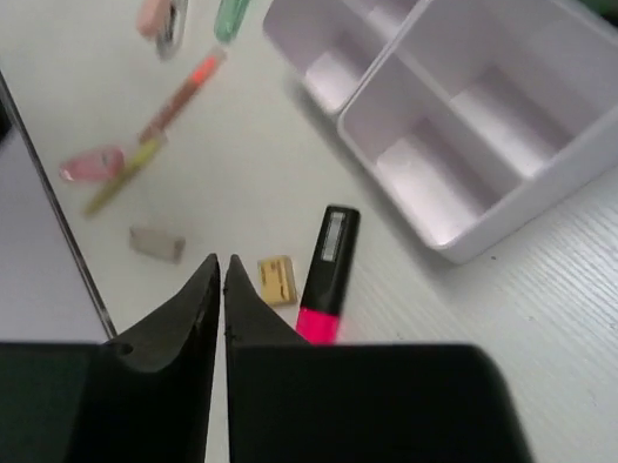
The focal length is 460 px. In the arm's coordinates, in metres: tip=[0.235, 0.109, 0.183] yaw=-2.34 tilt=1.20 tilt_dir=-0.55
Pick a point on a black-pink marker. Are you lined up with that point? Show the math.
Black-pink marker: at (327, 274)
Where the gripper would land if it went straight down: (365, 301)
Gap right in the picture ≈ -0.021 m
Gap up in the picture ≈ 0.017 m
Picture right, in the arm's axes = (cos(yaw), sin(yaw)) = (cos(-2.34), sin(-2.34)) = (-0.696, -0.718)
Picture up, in the arm's axes = (-sin(yaw), cos(yaw)) = (0.718, -0.696)
Move = gap right × picture right + gap up × picture up = -0.021 × (-0.696, -0.718) + 0.017 × (0.718, -0.696) = (0.027, 0.003) m
New position = tip + move = (0.235, 0.109) + (0.027, 0.003) = (0.262, 0.112) m
Length of the move = √(0.027² + 0.003²) = 0.027 m
Lined up (within 0.02 m)? 0.027 ≥ 0.02, so no
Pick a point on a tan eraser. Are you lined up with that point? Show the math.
Tan eraser: at (276, 280)
Where the gripper would land if it went straight down: (365, 301)
Gap right in the picture ≈ -0.061 m
Gap up in the picture ≈ 0.017 m
Picture right, in the arm's axes = (cos(yaw), sin(yaw)) = (cos(-2.34), sin(-2.34)) = (-0.696, -0.718)
Picture up, in the arm's axes = (-sin(yaw), cos(yaw)) = (0.718, -0.696)
Move = gap right × picture right + gap up × picture up = -0.061 × (-0.696, -0.718) + 0.017 × (0.718, -0.696) = (0.055, 0.032) m
New position = tip + move = (0.235, 0.109) + (0.055, 0.032) = (0.290, 0.141) m
Length of the move = √(0.055² + 0.032²) = 0.064 m
Lined up (within 0.02 m)? 0.064 ≥ 0.02, so no
